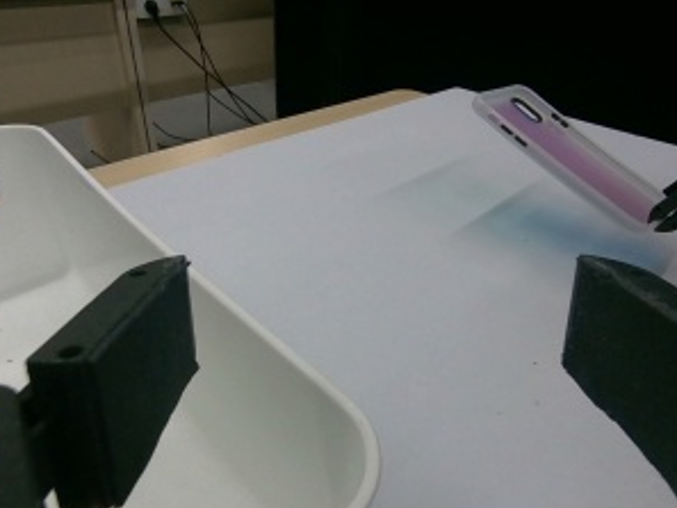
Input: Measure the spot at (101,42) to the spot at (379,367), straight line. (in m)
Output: Roughly 1.531 meters.
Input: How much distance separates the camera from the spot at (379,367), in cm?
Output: Roughly 25.6 centimeters.
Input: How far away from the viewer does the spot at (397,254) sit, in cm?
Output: Roughly 34.9 centimeters.
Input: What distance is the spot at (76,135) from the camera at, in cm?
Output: Roughly 205.8 centimeters.
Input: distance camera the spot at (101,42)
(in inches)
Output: Roughly 56.3 inches.
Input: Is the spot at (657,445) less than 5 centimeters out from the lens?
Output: No.
